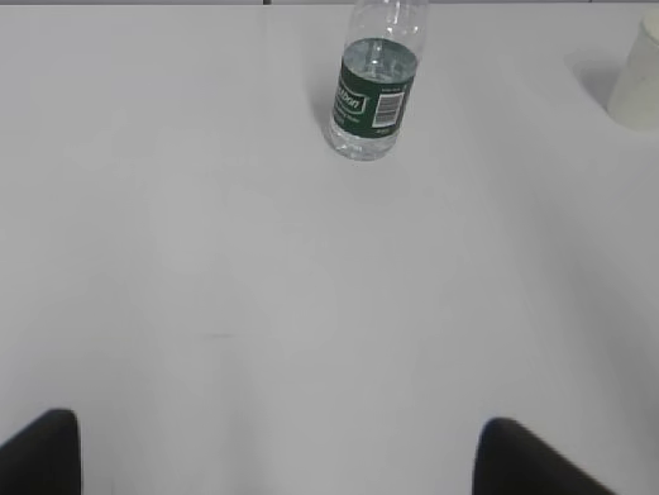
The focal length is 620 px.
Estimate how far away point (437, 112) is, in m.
0.565
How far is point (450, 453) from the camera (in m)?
0.356
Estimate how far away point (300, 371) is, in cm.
38.5
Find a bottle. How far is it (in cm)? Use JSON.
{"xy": [387, 25], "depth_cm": 43.3}
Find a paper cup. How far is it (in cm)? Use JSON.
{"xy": [643, 103], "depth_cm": 55.3}
